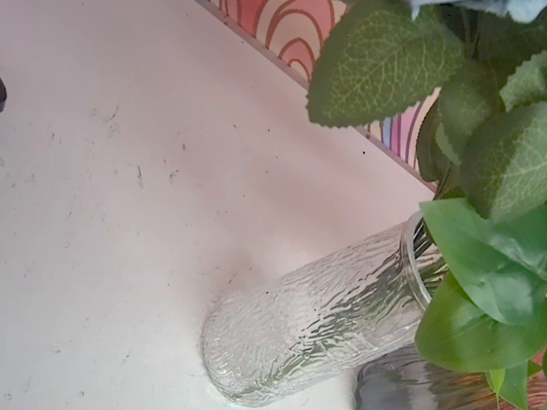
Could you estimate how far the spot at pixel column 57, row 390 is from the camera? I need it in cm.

32.0 centimeters, roughly.

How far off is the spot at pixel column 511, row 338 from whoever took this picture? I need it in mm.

Approximately 158 millimeters.

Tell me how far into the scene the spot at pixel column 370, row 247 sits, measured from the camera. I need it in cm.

29.0 centimeters, roughly.

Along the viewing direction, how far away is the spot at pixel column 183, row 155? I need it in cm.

It's roughly 44.9 centimeters from the lens.

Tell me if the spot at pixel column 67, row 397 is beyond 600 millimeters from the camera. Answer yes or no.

No.

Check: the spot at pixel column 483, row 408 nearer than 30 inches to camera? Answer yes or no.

Yes.

